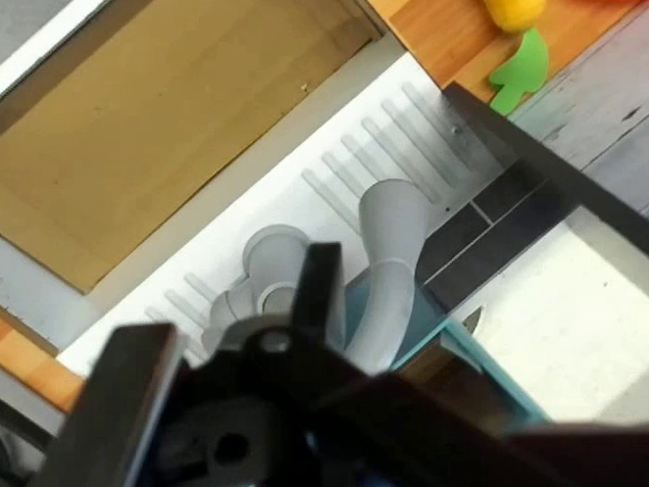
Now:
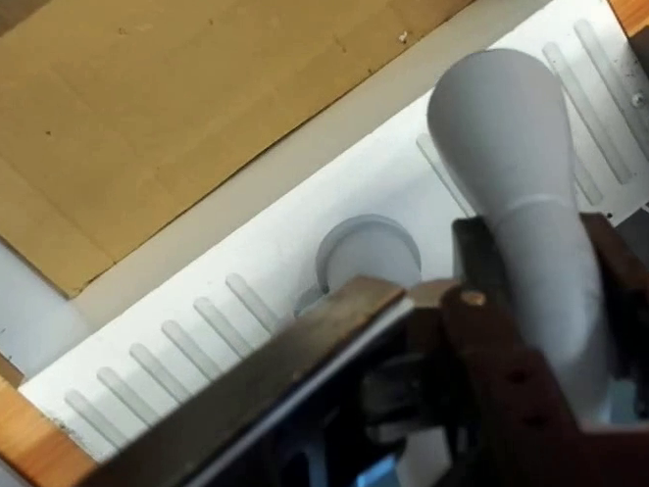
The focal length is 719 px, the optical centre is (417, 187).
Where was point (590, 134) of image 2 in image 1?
[425, 158]
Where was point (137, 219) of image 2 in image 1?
[127, 235]
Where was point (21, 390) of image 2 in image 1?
[57, 359]
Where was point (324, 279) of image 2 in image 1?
[247, 270]
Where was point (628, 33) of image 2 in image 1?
[441, 87]
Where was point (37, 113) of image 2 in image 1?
[47, 169]
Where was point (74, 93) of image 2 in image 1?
[72, 153]
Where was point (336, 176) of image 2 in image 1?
[250, 203]
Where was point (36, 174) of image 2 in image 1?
[52, 211]
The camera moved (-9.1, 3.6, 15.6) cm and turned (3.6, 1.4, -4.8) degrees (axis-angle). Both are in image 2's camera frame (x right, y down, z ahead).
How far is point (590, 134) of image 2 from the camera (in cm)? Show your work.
Match in image 1: (425, 158)
Lens distortion: small
Corrected for the turn = (425, 158) rotated by (-3.6, -1.4, 4.8) degrees = (408, 203)
Disparity in x = 408 − 590 = -182 px
Pixels from centre = 408 − 417 = -9 px
Depth = (focal length × move right − pixels from centre × move ahead) / disparity = (719 × (-9.1) − (-9) × 15.6) / (-182) = (-6542.9 − (-140.4)) / (-182) = -6402.5 / (-182) = 35.2 cm
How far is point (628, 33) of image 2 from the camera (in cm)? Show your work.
Match in image 1: (441, 87)
Lens distortion: small
Corrected for the turn = (441, 87) rotated by (-3.6, -1.4, 4.8) degrees = (430, 134)
Disparity in x = 430 − 628 = -198 px
Pixels from centre = 430 − 417 = 13 px
Depth = (focal length × move right − pixels from centre × move ahead) / disparity = (719 × (-9.1) − 13 × 15.6) / (-198) = (-6542.9 − 202.8) / (-198) = -6745.7 / (-198) = 34.1 cm
